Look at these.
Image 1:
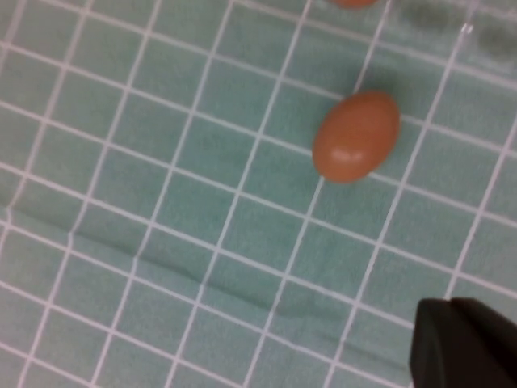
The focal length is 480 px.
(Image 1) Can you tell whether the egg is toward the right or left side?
Right.
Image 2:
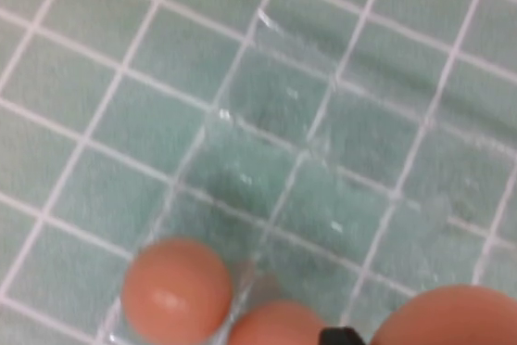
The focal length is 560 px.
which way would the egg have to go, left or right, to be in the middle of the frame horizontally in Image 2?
Right.
